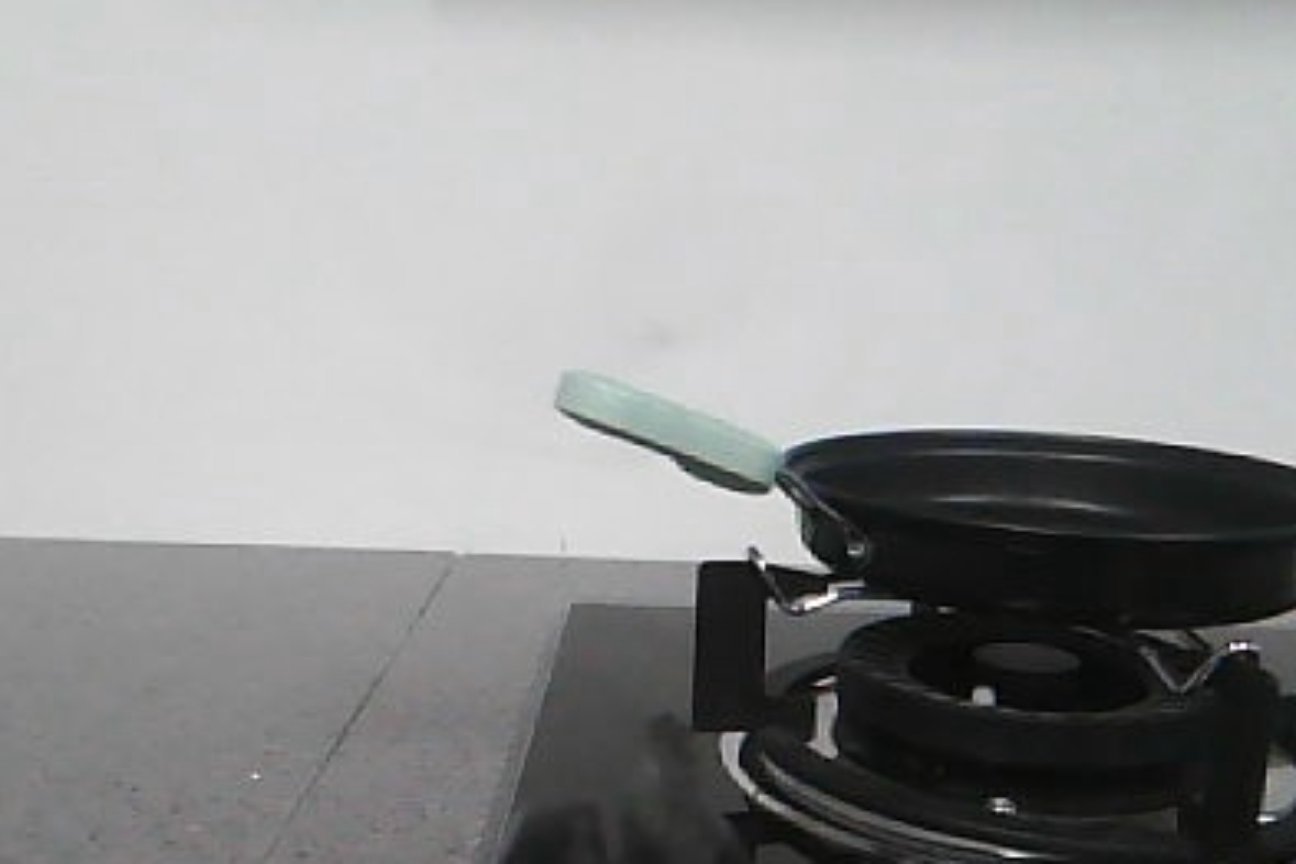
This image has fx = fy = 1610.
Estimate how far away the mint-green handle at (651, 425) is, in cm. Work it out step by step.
Real size ≈ 5.8 cm
Opposite edges: (557, 388), (772, 474)
Size in pixels = √((772 − 557)² + (474 − 388)²) = 232 px
Distance = focal length × real size ÷ size in pixels = 1610 × 5.8 ÷ 232 = 40.2 cm
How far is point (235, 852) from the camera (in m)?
0.428
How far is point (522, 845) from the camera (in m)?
0.117
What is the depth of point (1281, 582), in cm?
39.5
